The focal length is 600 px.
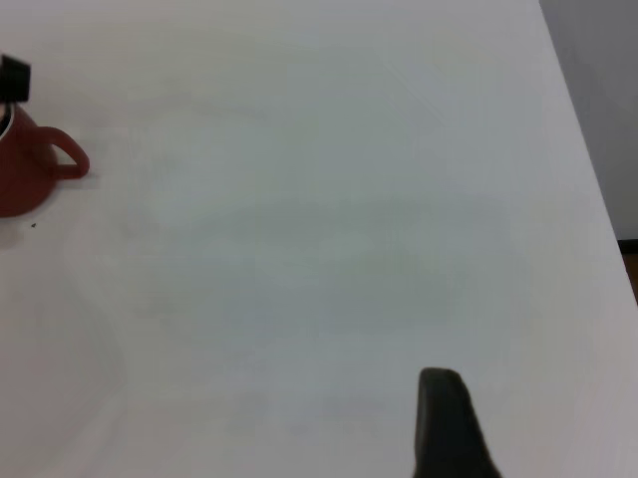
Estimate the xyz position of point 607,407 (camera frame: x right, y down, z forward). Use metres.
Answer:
(0.230, 0.128, 0.479)

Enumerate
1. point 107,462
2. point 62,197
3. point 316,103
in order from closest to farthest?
point 107,462
point 62,197
point 316,103

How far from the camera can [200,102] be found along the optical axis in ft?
2.069

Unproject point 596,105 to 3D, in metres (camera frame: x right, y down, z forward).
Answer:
(0.423, -0.209, 0.915)

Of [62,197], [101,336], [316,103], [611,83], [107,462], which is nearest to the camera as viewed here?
[107,462]

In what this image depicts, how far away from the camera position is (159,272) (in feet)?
1.747

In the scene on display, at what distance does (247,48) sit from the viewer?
0.671m

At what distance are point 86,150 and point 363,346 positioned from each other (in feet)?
1.087

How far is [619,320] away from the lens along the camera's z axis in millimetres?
516

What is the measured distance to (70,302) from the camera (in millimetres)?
518

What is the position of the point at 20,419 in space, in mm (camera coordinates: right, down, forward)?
(-224, 135, 468)

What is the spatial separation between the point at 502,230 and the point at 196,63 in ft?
1.198

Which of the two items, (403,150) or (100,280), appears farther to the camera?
(403,150)

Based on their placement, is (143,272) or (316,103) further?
(316,103)

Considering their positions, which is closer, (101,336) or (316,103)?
(101,336)

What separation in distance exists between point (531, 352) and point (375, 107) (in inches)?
11.38

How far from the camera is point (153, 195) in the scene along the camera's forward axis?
572 millimetres

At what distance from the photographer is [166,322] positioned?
509mm

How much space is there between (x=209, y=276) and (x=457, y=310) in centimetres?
21.5

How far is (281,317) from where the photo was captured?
1.683 ft

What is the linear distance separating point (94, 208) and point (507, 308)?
1.251 ft

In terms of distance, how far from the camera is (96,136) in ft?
1.989

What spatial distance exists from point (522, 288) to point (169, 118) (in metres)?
0.379
